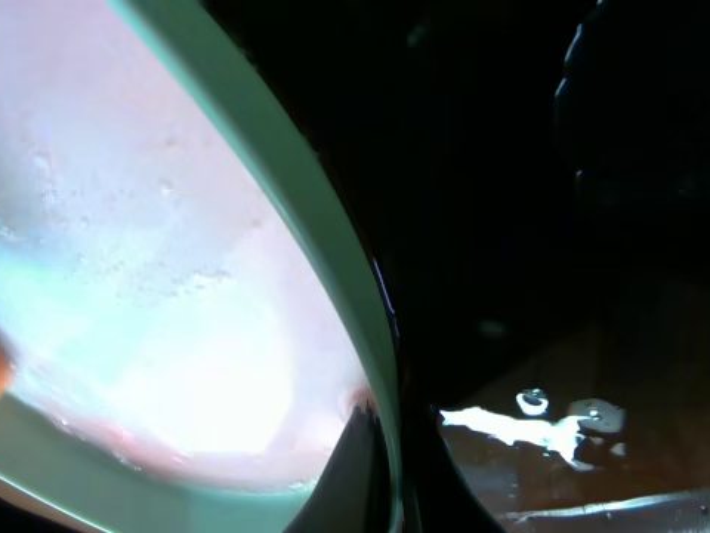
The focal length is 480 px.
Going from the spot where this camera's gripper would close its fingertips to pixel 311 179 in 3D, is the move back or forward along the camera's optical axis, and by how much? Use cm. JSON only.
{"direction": "back", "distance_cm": 2.1}

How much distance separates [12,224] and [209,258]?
0.054 metres

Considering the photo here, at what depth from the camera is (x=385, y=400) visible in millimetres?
80

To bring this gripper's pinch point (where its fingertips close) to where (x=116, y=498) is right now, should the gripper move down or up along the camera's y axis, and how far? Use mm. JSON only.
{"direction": "down", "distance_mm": 41}

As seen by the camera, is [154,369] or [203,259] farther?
[154,369]

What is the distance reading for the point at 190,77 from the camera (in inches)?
2.54

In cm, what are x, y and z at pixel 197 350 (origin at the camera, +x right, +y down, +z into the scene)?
(-3.7, 2.0, 11.6)

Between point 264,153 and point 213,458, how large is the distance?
0.357 feet

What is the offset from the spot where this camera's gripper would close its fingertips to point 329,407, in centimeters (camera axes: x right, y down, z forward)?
(-1.0, -0.3, 1.3)

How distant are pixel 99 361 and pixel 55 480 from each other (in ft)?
0.177

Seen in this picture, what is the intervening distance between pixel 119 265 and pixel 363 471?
72mm

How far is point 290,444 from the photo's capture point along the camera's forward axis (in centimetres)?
12.4

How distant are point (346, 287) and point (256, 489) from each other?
10.1 centimetres

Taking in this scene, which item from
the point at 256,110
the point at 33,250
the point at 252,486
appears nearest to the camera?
the point at 256,110

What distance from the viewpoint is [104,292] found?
0.380 ft

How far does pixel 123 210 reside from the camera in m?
0.095

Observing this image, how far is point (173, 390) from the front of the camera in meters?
0.130

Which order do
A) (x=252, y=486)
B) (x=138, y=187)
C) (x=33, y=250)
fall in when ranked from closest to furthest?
1. (x=138, y=187)
2. (x=33, y=250)
3. (x=252, y=486)

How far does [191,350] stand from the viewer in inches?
4.60

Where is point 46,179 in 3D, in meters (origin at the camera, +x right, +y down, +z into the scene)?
(-0.062, -0.017, 0.099)

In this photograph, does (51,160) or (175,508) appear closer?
(51,160)

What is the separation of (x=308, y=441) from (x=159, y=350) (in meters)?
0.044

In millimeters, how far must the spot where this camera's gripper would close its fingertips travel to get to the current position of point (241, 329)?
37

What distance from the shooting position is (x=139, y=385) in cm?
13.5

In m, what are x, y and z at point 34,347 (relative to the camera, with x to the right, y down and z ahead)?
(-0.093, 0.023, 0.143)

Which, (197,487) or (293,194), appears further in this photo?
(197,487)

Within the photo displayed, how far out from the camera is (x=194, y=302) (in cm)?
10.6
